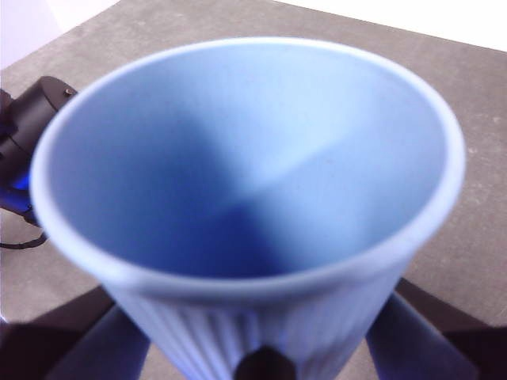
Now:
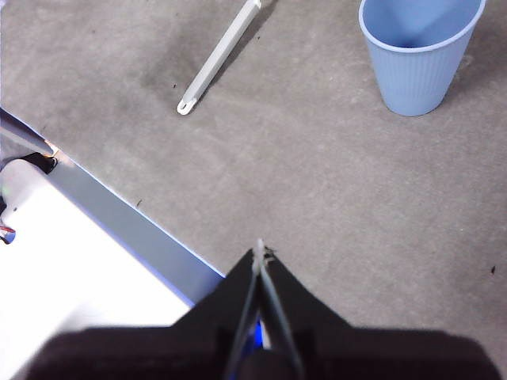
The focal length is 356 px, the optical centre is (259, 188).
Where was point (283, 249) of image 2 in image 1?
out of view
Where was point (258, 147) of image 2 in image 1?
hidden
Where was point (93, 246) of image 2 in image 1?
out of view
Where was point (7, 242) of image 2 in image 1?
out of view
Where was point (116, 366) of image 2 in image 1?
on the gripper
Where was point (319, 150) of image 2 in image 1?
hidden
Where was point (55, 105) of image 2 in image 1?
out of view
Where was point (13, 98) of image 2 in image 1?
out of view
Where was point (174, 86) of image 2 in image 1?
hidden
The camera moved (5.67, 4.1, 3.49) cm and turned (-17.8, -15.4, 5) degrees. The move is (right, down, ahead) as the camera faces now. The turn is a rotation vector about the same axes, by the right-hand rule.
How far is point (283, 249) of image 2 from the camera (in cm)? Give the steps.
Match in image 1: out of view, so can't triangulate
Depth: about 33.8 cm
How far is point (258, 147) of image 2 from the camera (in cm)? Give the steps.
Match in image 1: hidden, so can't triangulate
Depth: about 38.4 cm
